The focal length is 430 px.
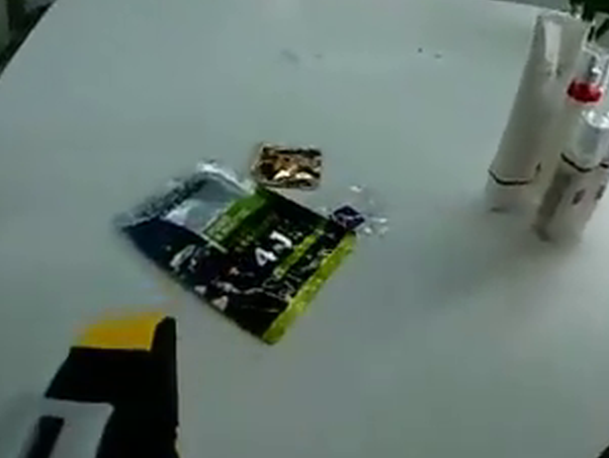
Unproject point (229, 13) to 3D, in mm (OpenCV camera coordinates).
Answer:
(-163, -390, 733)

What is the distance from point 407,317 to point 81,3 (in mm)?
865

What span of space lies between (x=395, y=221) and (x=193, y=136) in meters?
0.219

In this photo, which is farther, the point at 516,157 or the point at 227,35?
the point at 227,35

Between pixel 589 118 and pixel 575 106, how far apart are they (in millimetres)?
42

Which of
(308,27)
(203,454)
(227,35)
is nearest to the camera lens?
(203,454)

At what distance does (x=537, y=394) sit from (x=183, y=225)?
0.278 metres

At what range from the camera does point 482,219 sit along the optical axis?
362mm

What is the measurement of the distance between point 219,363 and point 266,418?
0.144 feet

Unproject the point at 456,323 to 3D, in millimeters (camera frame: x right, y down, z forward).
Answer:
(101, 69, 281)

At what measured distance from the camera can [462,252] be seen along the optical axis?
331 millimetres

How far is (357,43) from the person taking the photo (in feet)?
2.211

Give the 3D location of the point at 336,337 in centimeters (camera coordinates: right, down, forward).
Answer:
(1.8, 7.0, 27.2)

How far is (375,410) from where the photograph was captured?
23.5 cm

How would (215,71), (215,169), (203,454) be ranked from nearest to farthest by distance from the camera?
(203,454) < (215,169) < (215,71)

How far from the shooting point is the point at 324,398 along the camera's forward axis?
0.788 feet

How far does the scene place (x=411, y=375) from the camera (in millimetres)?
252

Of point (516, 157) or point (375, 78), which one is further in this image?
point (375, 78)

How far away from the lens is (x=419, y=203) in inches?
14.79

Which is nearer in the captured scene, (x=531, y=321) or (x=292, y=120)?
(x=531, y=321)

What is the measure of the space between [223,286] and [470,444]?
184 millimetres

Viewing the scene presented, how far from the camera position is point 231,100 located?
484 mm

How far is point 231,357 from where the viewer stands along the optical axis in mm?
256
